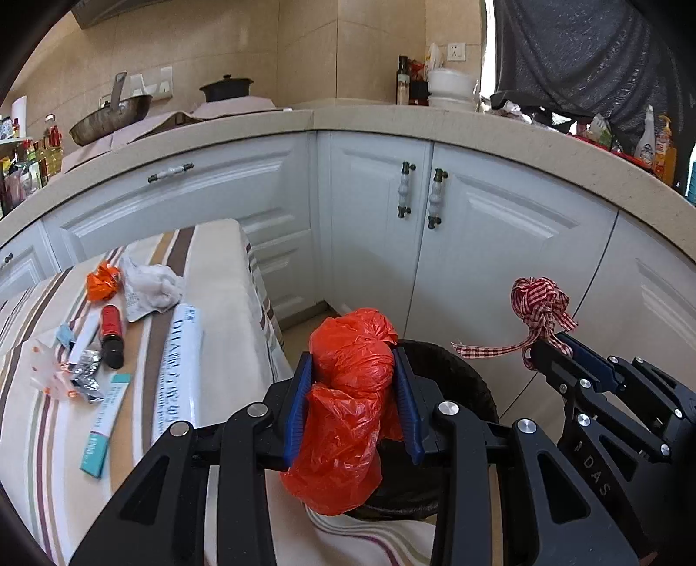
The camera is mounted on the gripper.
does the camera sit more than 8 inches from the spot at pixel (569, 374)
no
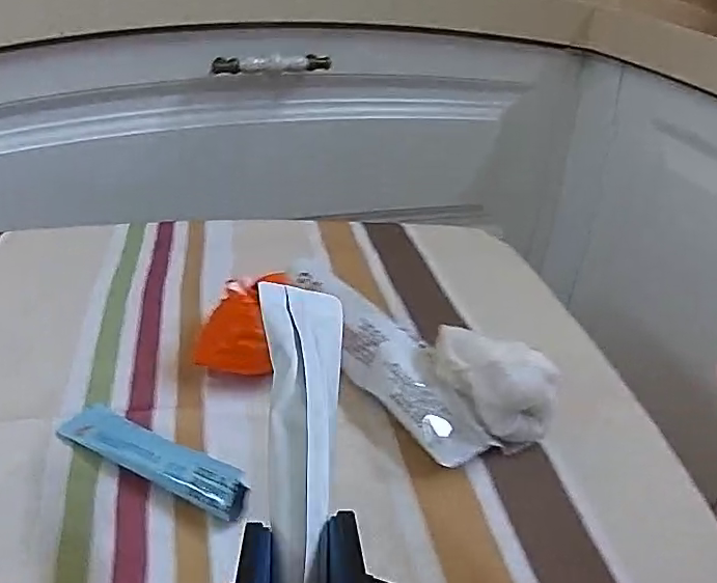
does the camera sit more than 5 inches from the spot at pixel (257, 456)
yes
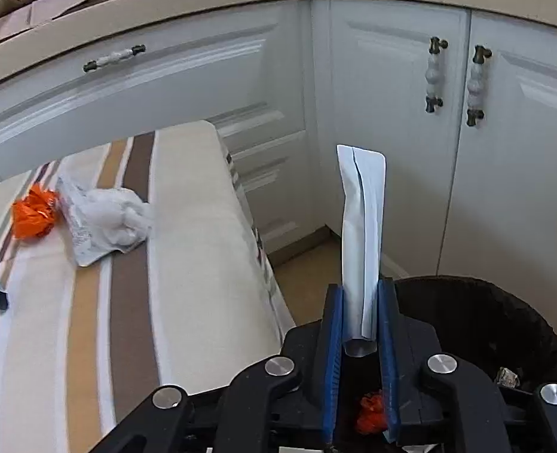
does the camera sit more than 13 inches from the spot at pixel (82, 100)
yes
